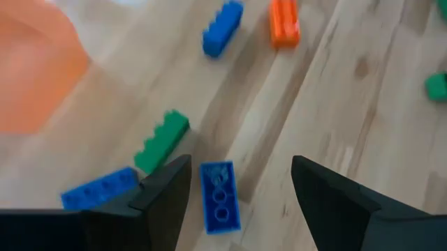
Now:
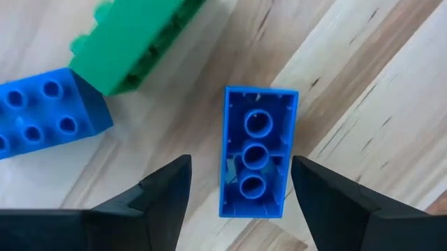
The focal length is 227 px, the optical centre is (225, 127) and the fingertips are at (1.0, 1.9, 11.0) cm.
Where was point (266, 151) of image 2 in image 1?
[225, 193]
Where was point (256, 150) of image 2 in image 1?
[220, 193]
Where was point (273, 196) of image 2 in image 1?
[234, 219]
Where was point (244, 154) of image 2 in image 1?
[214, 196]
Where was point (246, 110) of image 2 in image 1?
[212, 173]
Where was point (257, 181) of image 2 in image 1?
[224, 212]
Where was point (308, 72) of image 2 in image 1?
[239, 154]
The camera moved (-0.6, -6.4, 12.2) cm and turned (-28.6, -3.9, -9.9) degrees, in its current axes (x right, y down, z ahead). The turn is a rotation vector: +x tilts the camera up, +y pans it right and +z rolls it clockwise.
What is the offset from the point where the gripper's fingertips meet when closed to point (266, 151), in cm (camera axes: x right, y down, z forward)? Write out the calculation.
Same point in image 1: (225, 193)
Lens distortion: small
With the camera's turn undone = (225, 193) rotated by (28.6, 3.9, 9.9) degrees = (239, 78)
Parallax in y = 78 - 151 = -73 px
Pixels from centre = 78 - 127 = -49 px
Depth = (focal length * move down - pixels from centre * move ahead) / parallax = (227 * (-6.4) - (-49) * 12.2) / (-73) = (-1452.8 - (-597.8)) / (-73) = -855 / (-73) = 11.7 cm
Right of the camera = (x - centre x) * depth / focal length = (266 - 225) * 11.7 / 227 = 2.1 cm
Down from the camera = (y - centre y) * depth / focal length = (151 - 127) * 11.7 / 227 = 1.2 cm
From the fingertips = (right, down, depth) - fingertips = (2.1, 1.2, 11.7) - (1.0, 1.9, 11.0) = (1.1, -0.7, 0.7) cm
Between the fingers? maybe
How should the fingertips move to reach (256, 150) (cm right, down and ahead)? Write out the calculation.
Same point in image 1: (220, 193)
Lens distortion: small
With the camera's turn undone = (220, 193) rotated by (28.6, 3.9, 9.9) degrees = (234, 77)
Parallax in y = 77 - 150 = -73 px
Pixels from centre = 77 - 127 = -50 px
Depth = (focal length * move down - pixels from centre * move ahead) / parallax = (227 * (-6.4) - (-50) * 12.2) / (-73) = (-1452.8 - (-610)) / (-73) = -842.8 / (-73) = 11.5 cm
Right of the camera = (x - centre x) * depth / focal length = (256 - 225) * 11.5 / 227 = 1.6 cm
Down from the camera = (y - centre y) * depth / focal length = (150 - 127) * 11.5 / 227 = 1.2 cm
From the fingertips = (right, down, depth) - fingertips = (1.6, 1.2, 11.5) - (1.0, 1.9, 11.0) = (0.6, -0.7, 0.5) cm
Between the fingers? maybe
